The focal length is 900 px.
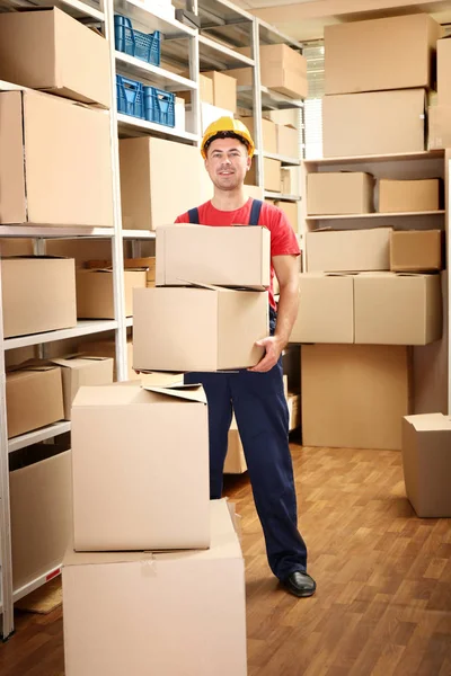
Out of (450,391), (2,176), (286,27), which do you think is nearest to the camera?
(2,176)

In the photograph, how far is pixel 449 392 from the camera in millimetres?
4574

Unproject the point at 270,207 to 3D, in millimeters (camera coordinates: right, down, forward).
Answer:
(140, -408, 2824)

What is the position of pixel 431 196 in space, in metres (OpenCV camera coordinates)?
(1.16, -0.80, 5.08)

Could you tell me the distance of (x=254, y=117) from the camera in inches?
197

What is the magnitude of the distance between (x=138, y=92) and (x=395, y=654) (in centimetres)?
228

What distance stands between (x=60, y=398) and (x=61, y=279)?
0.40 metres

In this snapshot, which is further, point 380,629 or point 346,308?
point 346,308

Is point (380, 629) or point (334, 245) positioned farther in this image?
point (334, 245)

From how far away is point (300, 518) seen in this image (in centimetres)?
381

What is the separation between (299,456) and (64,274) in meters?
2.30

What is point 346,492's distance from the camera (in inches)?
165

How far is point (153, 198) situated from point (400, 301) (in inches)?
69.9

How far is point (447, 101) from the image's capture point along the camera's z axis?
4.86 meters

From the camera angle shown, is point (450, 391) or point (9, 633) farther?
point (450, 391)

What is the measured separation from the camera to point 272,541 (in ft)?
9.74

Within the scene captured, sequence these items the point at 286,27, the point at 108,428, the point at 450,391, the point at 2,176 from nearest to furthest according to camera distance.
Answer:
the point at 108,428 → the point at 2,176 → the point at 450,391 → the point at 286,27

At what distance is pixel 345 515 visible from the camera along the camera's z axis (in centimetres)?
385

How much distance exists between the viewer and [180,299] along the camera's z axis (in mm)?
2359

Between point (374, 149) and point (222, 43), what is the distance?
3.50 feet

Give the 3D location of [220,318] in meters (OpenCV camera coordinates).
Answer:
(-0.01, -0.05, 2.36)

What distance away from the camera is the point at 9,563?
2678 millimetres

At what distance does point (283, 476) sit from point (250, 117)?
284 cm
